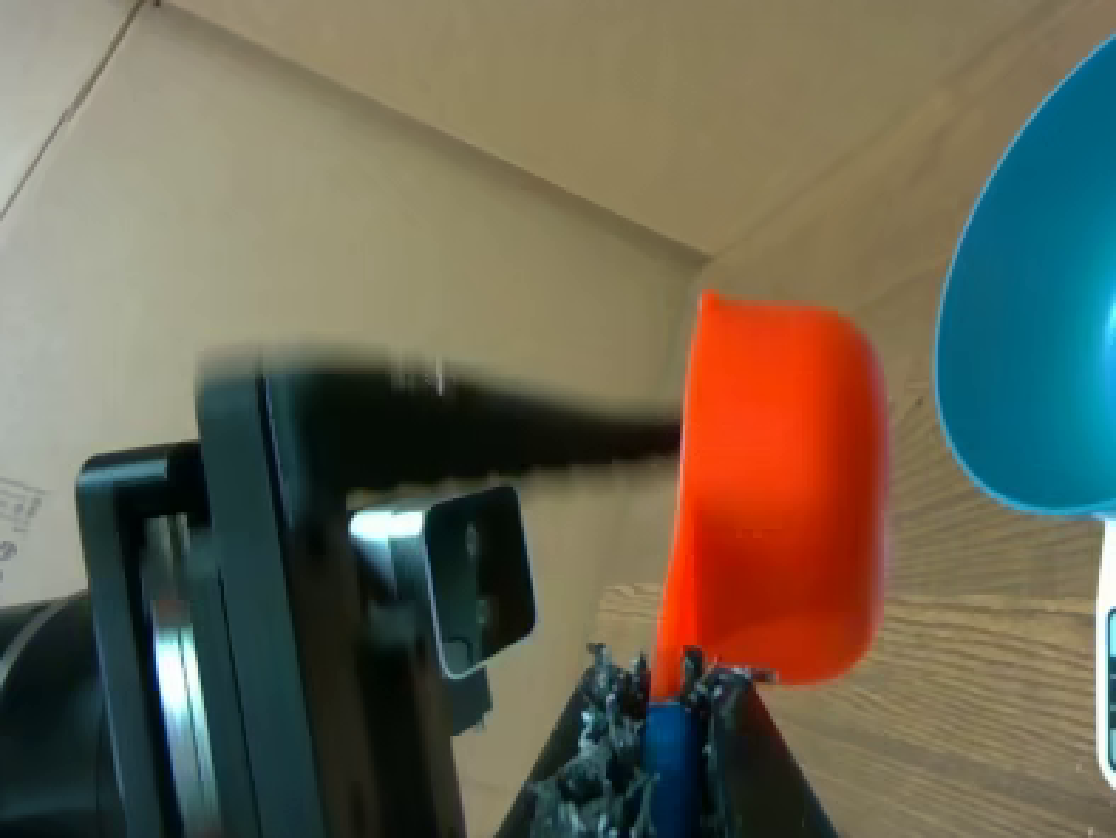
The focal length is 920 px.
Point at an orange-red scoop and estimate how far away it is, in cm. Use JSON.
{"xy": [774, 578], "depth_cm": 12.2}
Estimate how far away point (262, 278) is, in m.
0.98
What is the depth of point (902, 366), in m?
0.58
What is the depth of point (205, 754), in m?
0.12
